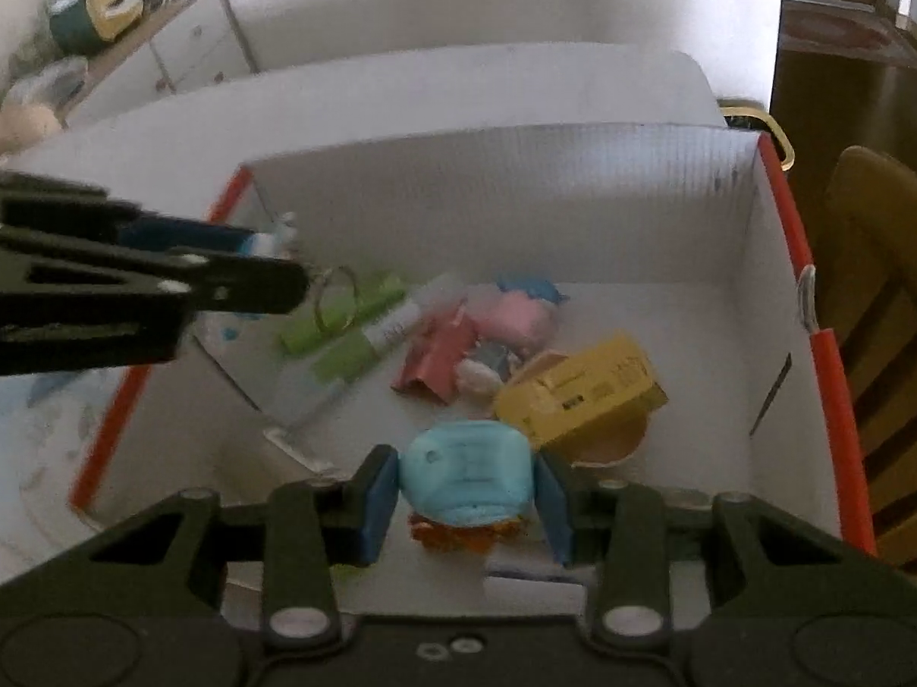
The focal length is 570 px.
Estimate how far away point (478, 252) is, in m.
0.32
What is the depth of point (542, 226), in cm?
29.8
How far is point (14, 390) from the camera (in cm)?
37.2
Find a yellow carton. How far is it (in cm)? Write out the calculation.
Pixel: (600, 387)
Edge pixels: (560, 363), (596, 438)
Span in pixels = sqrt((596 - 560)^2 + (438 - 363)^2) = 83 px
True span: about 3.5 cm
Depth = focal length * true span / span in pixels = 570 * 3.5 / 83 = 24.0 cm
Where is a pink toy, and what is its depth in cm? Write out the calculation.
Pixel: (519, 321)
Edge pixels: (489, 307), (551, 337)
Span in pixels = sqrt((551 - 489)^2 + (337 - 307)^2) = 69 px
True span: about 3.5 cm
Depth = focal length * true span / span in pixels = 570 * 3.5 / 69 = 28.9 cm
